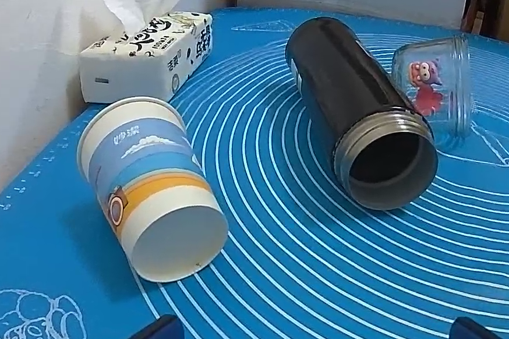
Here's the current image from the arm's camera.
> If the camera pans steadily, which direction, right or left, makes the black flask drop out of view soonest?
Left.
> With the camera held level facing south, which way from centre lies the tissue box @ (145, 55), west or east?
East.
